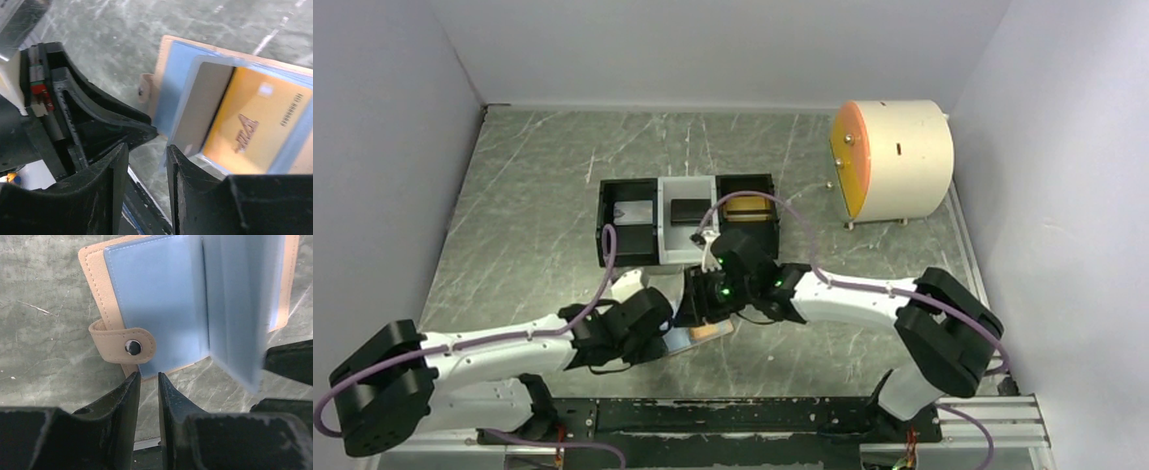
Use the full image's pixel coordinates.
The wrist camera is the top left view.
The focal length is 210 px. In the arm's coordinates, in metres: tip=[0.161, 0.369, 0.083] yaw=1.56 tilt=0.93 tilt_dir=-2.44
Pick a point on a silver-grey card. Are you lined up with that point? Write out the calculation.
Silver-grey card: pixel (205, 103)
Where the gripper would land if it went straight down: (197, 128)
Gap right in the picture ~ 0.026 m
Gap up in the picture ~ 0.029 m
Picture right, in the arm's axes = (cos(yaw), sin(yaw)) = (cos(1.56), sin(1.56)) = (0.011, 1.000)
Picture up, in the arm's axes = (-sin(yaw), cos(yaw)) = (-1.000, 0.011)
Move = gap right * picture right + gap up * picture up = 0.026 * (0.011, 1.000) + 0.029 * (-1.000, 0.011) = (-0.029, 0.026) m
Target = tip + move = (0.161, 0.369) + (-0.029, 0.026) = (0.132, 0.395) m
Distance to move = sqrt((-0.029)**2 + 0.026**2) = 0.039 m
Lined up (within 0.02 m)? 0.039 >= 0.02, so no
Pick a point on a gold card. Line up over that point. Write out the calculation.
Gold card: pixel (256, 124)
Where the gripper would land if it went straight down: (197, 128)
Gap right in the picture ~ 0.053 m
Gap up in the picture ~ 0.012 m
Picture right, in the arm's axes = (cos(yaw), sin(yaw)) = (cos(1.56), sin(1.56)) = (0.011, 1.000)
Picture up, in the arm's axes = (-sin(yaw), cos(yaw)) = (-1.000, 0.011)
Move = gap right * picture right + gap up * picture up = 0.053 * (0.011, 1.000) + 0.012 * (-1.000, 0.011) = (-0.011, 0.053) m
Target = tip + move = (0.161, 0.369) + (-0.011, 0.053) = (0.150, 0.422) m
Distance to move = sqrt((-0.011)**2 + 0.053**2) = 0.054 m
Already lined up (within 0.02 m)? 0.054 >= 0.02, so no
